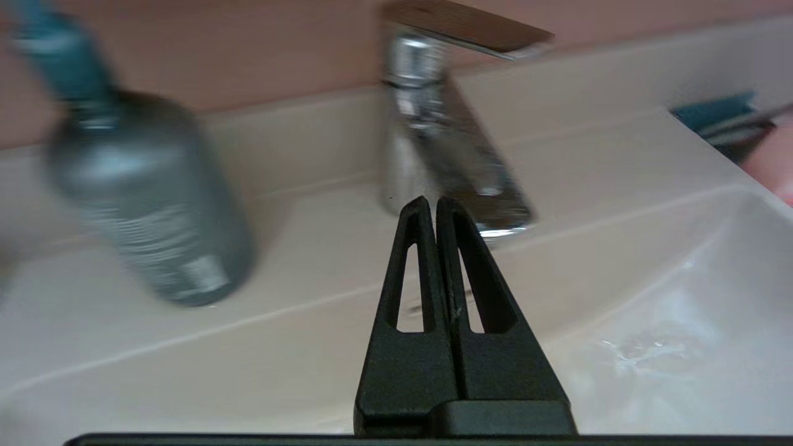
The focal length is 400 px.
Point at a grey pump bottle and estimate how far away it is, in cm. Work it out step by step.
Pixel: (148, 198)
Edge pixels: (64, 199), (169, 101)
Size in pixels = √((169 - 64)² + (199 - 101)²) = 144 px
Physical size ≈ 7.2 cm
Distance from the camera = focal length × physical size / size in pixels = 400 × 7.2 / 144 = 20.0 cm
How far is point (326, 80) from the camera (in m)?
0.318
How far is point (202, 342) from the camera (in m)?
0.293
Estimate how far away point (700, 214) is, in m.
0.360
